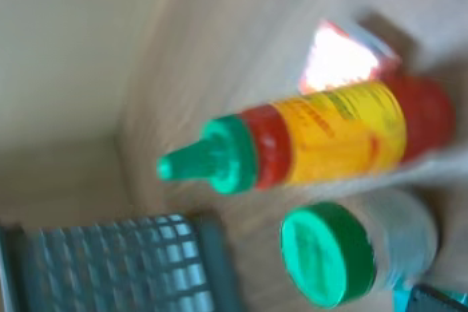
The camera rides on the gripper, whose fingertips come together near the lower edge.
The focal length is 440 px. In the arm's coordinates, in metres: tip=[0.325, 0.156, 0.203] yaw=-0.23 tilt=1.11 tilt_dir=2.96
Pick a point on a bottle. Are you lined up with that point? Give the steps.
Bottle: pixel (333, 134)
Where the gripper would land, going straight down: right of the picture
Offset right in the picture ≈ -0.089 m
Offset up in the picture ≈ -0.022 m
Picture right, in the arm's axes = (cos(yaw), sin(yaw)) = (cos(-0.23), sin(-0.23)) = (0.974, -0.228)
Picture up, in the arm's axes = (-sin(yaw), cos(yaw)) = (0.228, 0.974)
Move = offset right * picture right + offset up * picture up = -0.089 * (0.974, -0.228) + (-0.022) * (0.228, 0.974) = (-0.092, -0.001) m
New position = tip + move = (0.325, 0.156) + (-0.092, -0.001) = (0.233, 0.155) m
Length of the move = sqrt((-0.092)^2 + (-0.001)^2) = 0.092 m
Lined up (within 0.02 m)? 0.092 >= 0.02, so no
